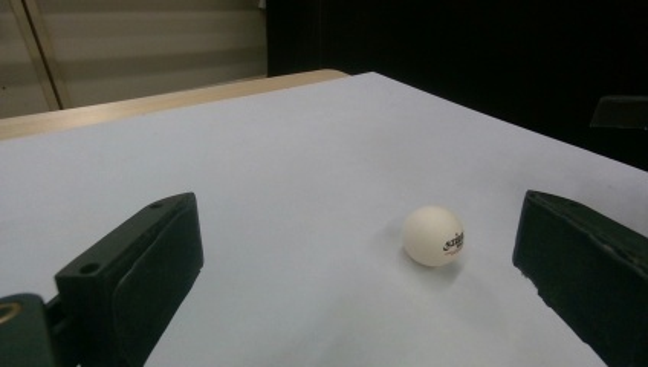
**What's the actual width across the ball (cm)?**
Roughly 3.7 cm.

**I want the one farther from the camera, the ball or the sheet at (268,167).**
The sheet.

